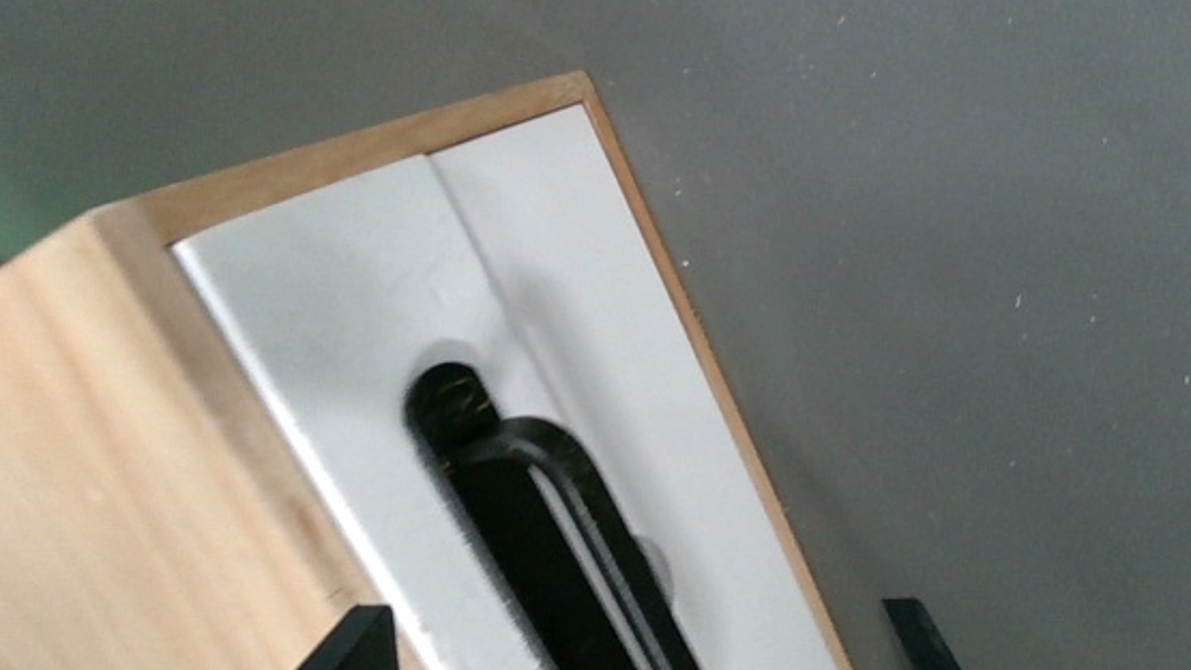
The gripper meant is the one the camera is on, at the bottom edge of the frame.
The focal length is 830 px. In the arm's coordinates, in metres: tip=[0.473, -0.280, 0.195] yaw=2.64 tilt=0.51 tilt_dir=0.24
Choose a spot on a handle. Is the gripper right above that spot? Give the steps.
Handle: pixel (591, 600)
Going straight down, the gripper lands at: (858, 299)
Gap right in the image ≈ -0.036 m
Gap up in the image ≈ -0.032 m
Image right, in the arm's axes = (cos(yaw), sin(yaw)) = (cos(2.64), sin(2.64)) = (-0.877, 0.481)
Image up, in the arm's axes = (-sin(yaw), cos(yaw)) = (-0.481, -0.877)
Move = gap right * image right + gap up * image up = -0.036 * (-0.877, 0.481) + (-0.032) * (-0.481, -0.877) = (0.047, 0.011) m
Goal = tip + move = (0.473, -0.280) + (0.047, 0.011) = (0.520, -0.269) m
Length of the move = sqrt(0.047^2 + 0.011^2) = 0.048 m
Lined up (within 0.02 m)? 0.048 >= 0.02, so no
